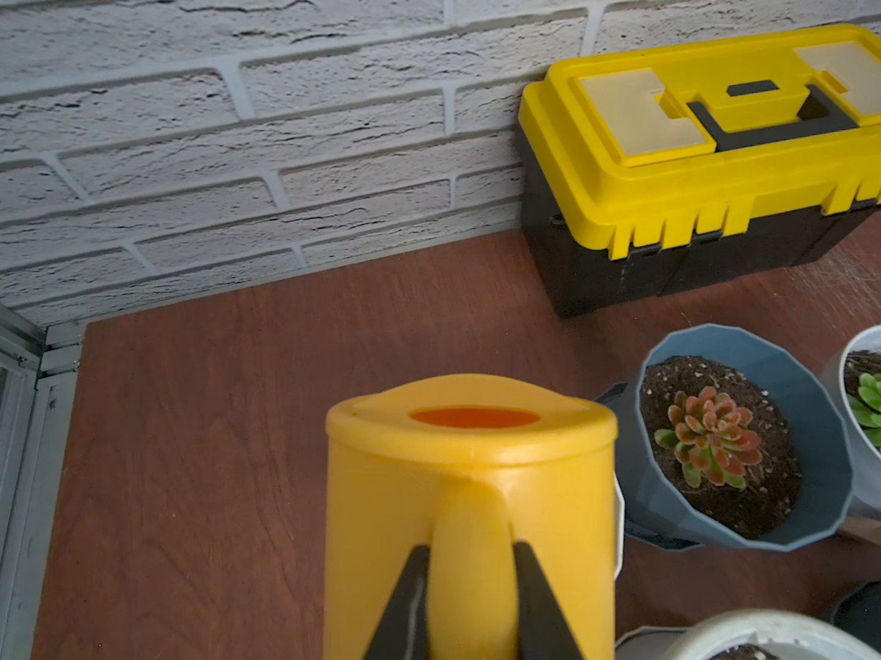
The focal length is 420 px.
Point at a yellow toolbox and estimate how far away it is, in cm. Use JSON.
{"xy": [711, 158], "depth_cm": 31.4}
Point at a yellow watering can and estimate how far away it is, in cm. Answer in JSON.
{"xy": [472, 539], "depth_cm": 6.6}
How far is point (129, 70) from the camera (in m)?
0.295
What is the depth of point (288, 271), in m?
0.502
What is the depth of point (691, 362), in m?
0.331
